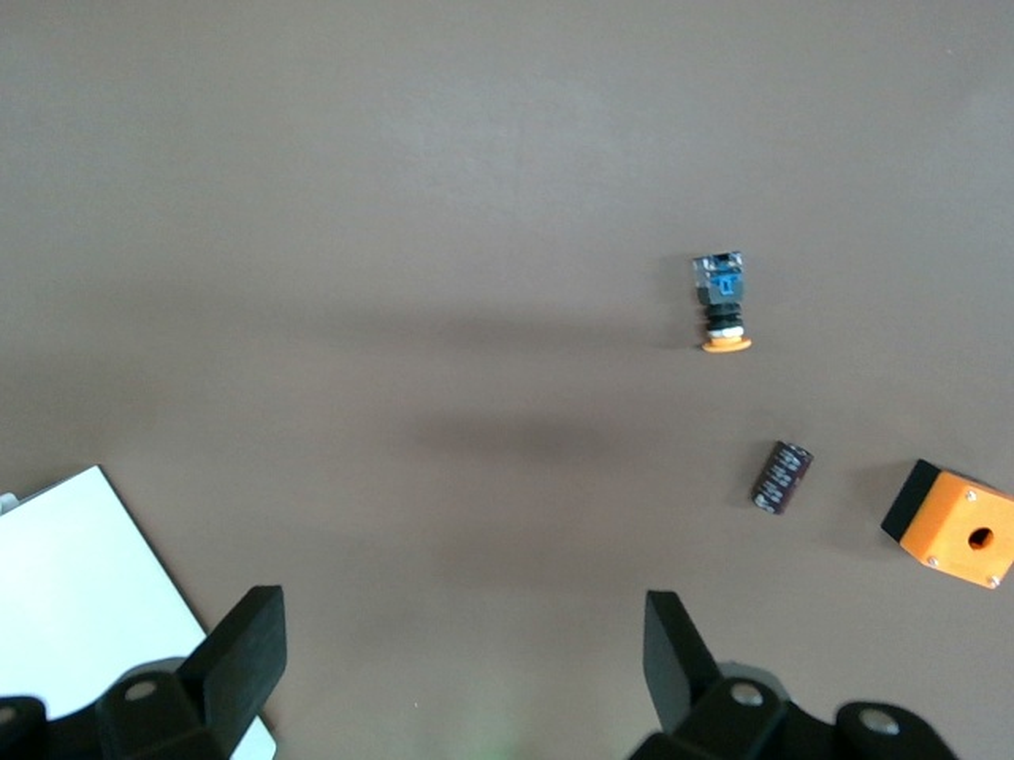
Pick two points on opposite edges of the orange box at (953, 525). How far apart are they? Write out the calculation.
Real size ≈ 8.3 cm
Opposite edges: (936, 570), (972, 480)
Size in pixels = √((972 − 936)² + (570 − 480)²) = 97 px
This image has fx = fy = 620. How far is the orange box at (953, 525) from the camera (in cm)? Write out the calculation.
Distance from the camera = focal length × real size ÷ size in pixels = 620 × 8.3 ÷ 97 = 53.1 cm
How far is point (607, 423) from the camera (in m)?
0.560
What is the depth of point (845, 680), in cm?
62.8
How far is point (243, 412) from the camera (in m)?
0.565
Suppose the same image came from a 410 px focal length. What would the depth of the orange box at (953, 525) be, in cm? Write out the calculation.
Distance from the camera = focal length × real size ÷ size in pixels = 410 × 8.3 ÷ 97 = 35.1 cm
